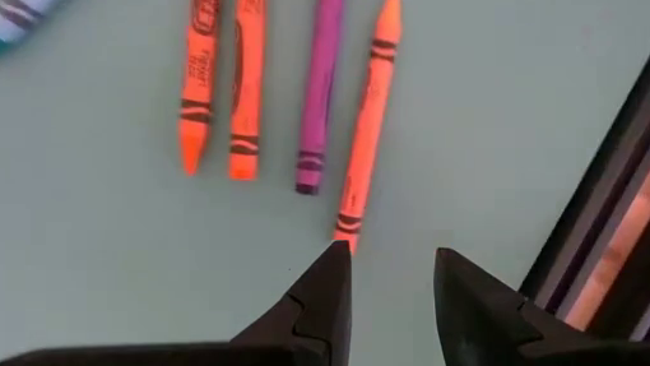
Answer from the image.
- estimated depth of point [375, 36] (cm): 13.4
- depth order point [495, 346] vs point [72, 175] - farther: point [72, 175]
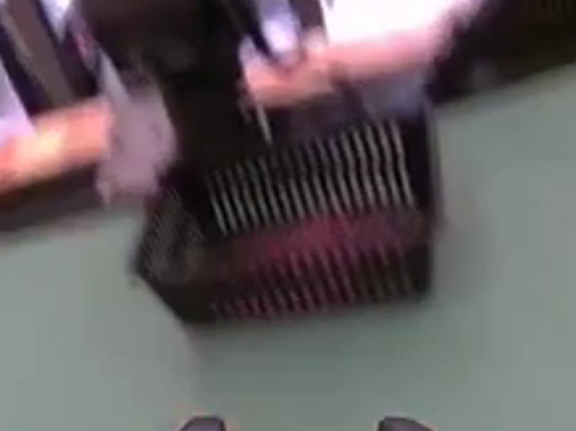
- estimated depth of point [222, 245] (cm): 51.0
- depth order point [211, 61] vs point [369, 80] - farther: point [369, 80]
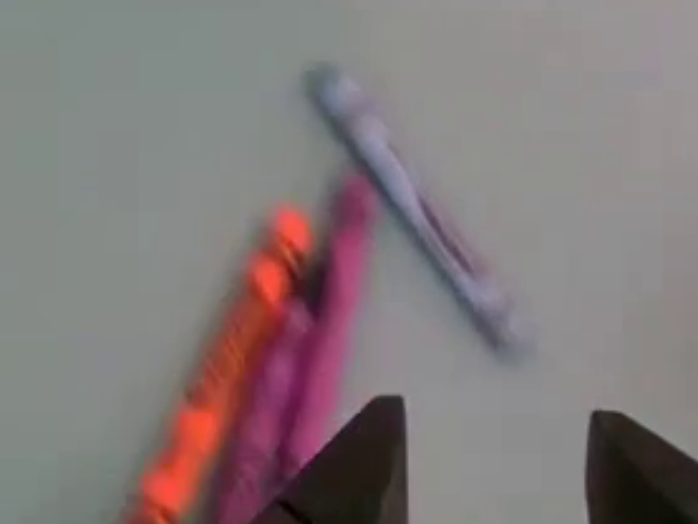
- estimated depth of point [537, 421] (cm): 20.5
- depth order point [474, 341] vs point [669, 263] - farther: point [669, 263]
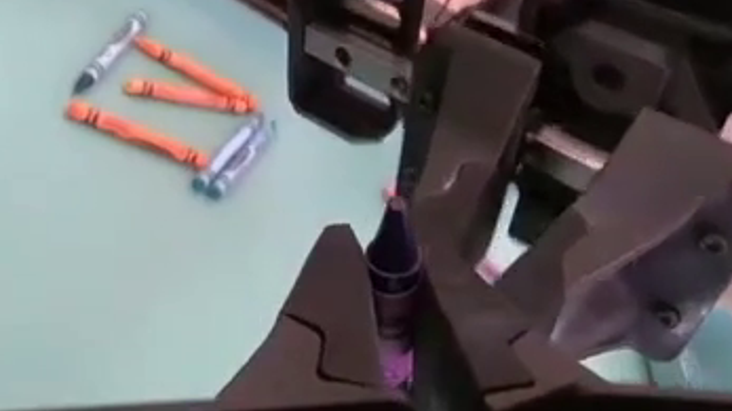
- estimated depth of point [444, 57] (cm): 16.2
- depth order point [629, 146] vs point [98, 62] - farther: point [98, 62]
